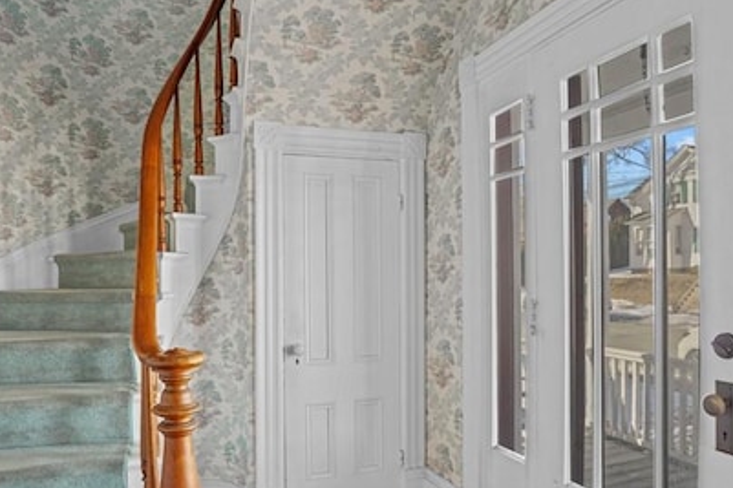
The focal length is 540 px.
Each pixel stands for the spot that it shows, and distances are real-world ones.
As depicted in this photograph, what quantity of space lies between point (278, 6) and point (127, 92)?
1.52 metres

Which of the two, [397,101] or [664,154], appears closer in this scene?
[664,154]

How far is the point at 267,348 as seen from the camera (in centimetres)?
261

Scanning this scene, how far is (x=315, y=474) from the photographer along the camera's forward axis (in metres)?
2.67

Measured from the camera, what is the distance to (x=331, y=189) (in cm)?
276

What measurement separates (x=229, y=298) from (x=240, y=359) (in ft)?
1.03

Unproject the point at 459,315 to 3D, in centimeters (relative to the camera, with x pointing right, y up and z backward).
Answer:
(45, -35, -257)

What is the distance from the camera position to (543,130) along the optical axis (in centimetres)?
204

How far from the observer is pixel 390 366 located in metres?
2.84

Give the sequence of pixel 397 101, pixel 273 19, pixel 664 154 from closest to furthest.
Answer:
1. pixel 664 154
2. pixel 273 19
3. pixel 397 101

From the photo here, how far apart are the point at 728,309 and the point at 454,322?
4.42 ft

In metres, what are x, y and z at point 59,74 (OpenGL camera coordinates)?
(-1.77, 0.97, -3.14)

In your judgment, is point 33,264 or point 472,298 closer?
point 472,298

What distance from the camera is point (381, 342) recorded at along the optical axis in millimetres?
2832

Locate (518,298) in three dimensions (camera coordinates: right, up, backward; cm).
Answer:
(64, -23, -225)

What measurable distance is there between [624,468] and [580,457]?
18 cm

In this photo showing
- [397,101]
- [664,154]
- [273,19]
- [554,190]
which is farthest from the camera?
[397,101]

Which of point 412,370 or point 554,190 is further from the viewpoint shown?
point 412,370

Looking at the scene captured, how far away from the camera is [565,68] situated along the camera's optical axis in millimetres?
1949

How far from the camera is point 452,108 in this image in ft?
8.73

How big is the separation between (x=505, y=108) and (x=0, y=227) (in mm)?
2502

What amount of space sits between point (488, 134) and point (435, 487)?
1769 millimetres

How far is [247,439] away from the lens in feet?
8.63
